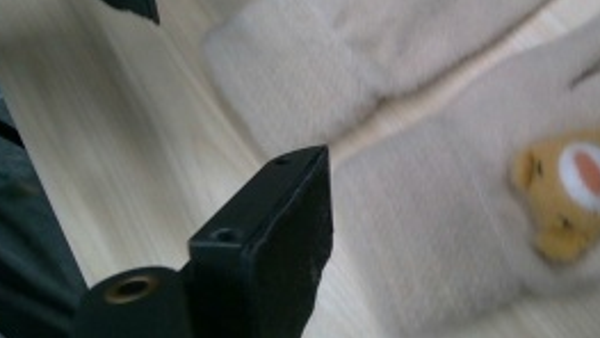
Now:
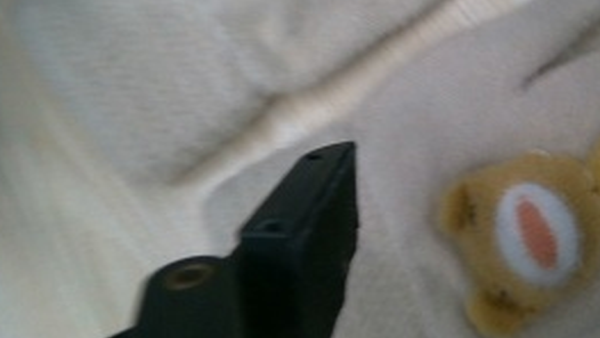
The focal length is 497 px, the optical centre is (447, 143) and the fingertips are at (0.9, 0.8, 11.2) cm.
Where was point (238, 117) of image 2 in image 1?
[358, 112]
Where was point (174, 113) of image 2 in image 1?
[314, 107]
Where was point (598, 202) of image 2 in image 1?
out of view
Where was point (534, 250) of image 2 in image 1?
[588, 188]
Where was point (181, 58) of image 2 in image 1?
[320, 70]
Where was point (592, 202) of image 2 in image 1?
out of view
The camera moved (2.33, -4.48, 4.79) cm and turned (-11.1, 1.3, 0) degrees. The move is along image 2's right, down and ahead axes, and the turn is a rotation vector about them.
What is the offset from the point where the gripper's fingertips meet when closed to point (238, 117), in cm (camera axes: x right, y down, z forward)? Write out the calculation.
Same point in image 1: (358, 112)
Lens distortion: small
Without the rotation = (358, 112) rotated by (11.1, -1.3, 0) degrees = (343, 13)
Disparity in x = 343 - 238 = 105 px
Pixels from centre = 343 - 447 = -104 px
Depth = (focal length * move right - pixels from centre * move ahead) / disparity = (497 * 2.33 - (-104) * 4.79) / 105 = (1158.01 - (-498.16)) / 105 = 1656.17 / 105 = 15.8 cm
Right of the camera = (x - centre x) * depth / focal length = (238 - 447) * 15.8 / 497 = -6.6 cm
Down from the camera = (y - centre y) * depth / focal length = (117 - 143) * 15.8 / 497 = -0.8 cm
From the fingertips = (right, down, depth) - fingertips = (-6.6, -0.8, 15.8) - (0.9, 0.8, 11.2) = (-7.5, -1.6, 4.6) cm
Between the fingers? no
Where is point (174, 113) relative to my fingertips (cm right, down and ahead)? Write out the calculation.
Same point in image 1: (314, 107)
Lens distortion: small
Without the rotation = (314, 107) rotated by (11.1, -1.3, 0) degrees = (297, 7)
Disparity in x = 297 - 174 = 123 px
Pixels from centre = 297 - 447 = -150 px
Depth = (focal length * move right - pixels from centre * move ahead) / disparity = (497 * 2.33 - (-150) * 4.79) / 123 = (1158.01 - (-718.5)) / 123 = 1876.51 / 123 = 15.3 cm
Right of the camera = (x - centre x) * depth / focal length = (174 - 447) * 15.3 / 497 = -8.4 cm
Down from the camera = (y - centre y) * depth / focal length = (113 - 143) * 15.3 / 497 = -0.9 cm
From the fingertips = (right, down, depth) - fingertips = (-8.4, -0.9, 15.3) - (0.9, 0.8, 11.2) = (-9.3, -1.7, 4.1) cm
Between the fingers? no
